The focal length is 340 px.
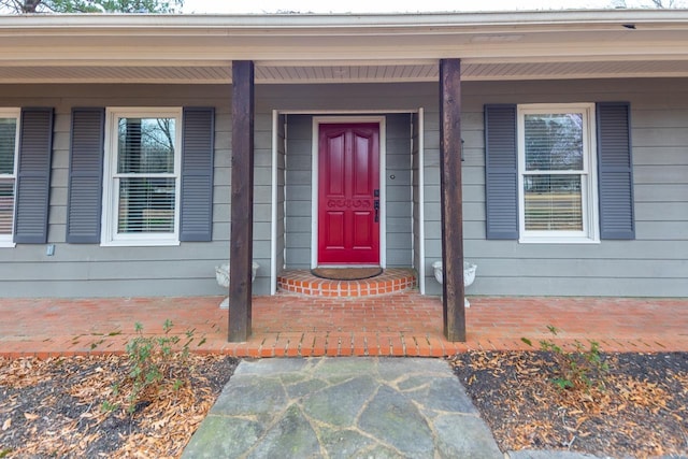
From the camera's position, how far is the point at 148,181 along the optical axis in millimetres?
3645

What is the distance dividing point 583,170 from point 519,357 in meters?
2.39

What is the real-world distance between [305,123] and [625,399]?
374 cm

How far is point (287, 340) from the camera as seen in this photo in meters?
2.49

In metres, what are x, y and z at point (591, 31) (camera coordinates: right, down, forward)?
(1.71, -1.37, 2.37)

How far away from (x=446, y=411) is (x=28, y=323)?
3336 mm

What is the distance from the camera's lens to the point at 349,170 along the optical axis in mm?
4203

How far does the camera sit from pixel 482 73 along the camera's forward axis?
3.26 m

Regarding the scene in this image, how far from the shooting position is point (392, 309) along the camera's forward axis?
314 centimetres

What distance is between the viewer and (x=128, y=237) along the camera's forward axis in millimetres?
3656

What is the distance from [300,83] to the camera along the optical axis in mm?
3453

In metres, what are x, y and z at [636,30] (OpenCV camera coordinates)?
(2.02, -1.37, 2.36)

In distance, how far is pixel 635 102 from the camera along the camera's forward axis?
3.49m

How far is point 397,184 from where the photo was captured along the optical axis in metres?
4.10

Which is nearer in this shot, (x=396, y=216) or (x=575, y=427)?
(x=575, y=427)

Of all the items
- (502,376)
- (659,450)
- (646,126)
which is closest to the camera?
(659,450)

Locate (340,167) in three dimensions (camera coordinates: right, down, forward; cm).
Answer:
(-5, -76, 420)

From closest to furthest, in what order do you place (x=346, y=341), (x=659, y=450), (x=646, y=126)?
(x=659, y=450)
(x=346, y=341)
(x=646, y=126)

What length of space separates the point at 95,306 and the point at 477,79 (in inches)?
171

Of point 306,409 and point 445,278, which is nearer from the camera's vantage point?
point 306,409

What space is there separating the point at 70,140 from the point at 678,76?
6149 millimetres

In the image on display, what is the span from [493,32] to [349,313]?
2408mm

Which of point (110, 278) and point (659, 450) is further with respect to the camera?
point (110, 278)
